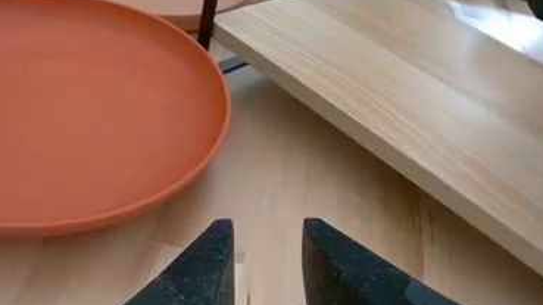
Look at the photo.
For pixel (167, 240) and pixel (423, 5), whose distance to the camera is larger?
pixel (423, 5)

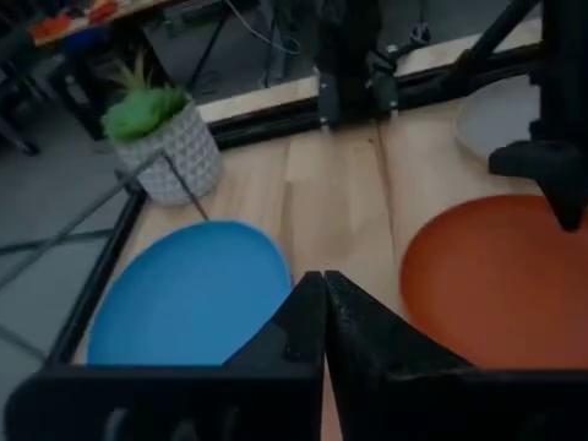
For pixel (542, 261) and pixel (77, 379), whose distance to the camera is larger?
pixel (542, 261)

